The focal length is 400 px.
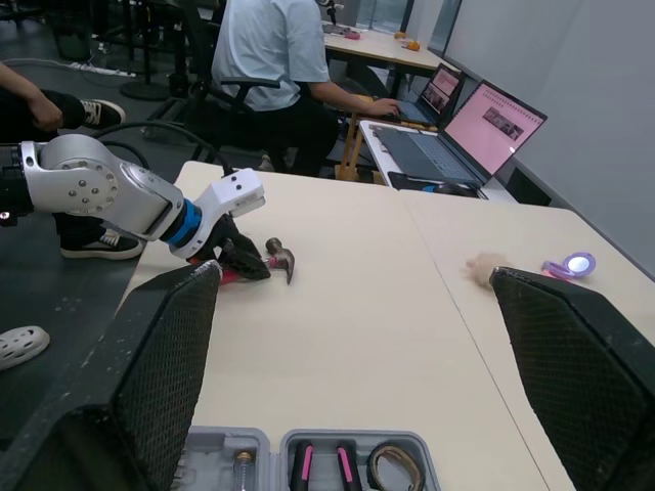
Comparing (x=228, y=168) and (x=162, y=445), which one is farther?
(x=228, y=168)

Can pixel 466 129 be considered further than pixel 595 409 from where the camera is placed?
Yes

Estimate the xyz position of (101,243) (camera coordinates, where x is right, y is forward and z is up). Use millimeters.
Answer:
(-841, 1486, 14)

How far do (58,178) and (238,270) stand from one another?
200 millimetres

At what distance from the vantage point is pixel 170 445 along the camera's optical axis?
71mm

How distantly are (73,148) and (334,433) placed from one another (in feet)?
1.050

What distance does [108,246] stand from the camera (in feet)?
4.894

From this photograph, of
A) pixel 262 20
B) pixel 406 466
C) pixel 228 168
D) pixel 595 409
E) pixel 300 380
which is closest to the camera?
pixel 595 409

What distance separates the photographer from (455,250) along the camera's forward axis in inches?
24.43

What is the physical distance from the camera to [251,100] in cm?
147.2

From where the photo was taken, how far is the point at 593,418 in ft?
0.220

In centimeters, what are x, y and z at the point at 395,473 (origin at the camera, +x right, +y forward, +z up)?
(5.2, 30.9, -17.5)

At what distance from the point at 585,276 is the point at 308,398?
0.503 meters

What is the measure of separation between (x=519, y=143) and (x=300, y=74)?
781mm

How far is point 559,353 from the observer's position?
0.076 meters

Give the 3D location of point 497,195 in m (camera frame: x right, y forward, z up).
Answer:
(0.425, 1.001, 0.130)

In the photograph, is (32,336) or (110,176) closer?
(110,176)

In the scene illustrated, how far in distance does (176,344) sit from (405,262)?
1.692ft

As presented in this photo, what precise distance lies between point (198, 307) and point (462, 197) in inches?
30.00

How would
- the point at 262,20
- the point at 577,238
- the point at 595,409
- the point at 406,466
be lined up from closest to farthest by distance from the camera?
the point at 595,409 < the point at 406,466 < the point at 577,238 < the point at 262,20

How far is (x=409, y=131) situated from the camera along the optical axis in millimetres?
1331

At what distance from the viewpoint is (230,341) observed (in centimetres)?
39.4

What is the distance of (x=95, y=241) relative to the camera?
58.29 inches
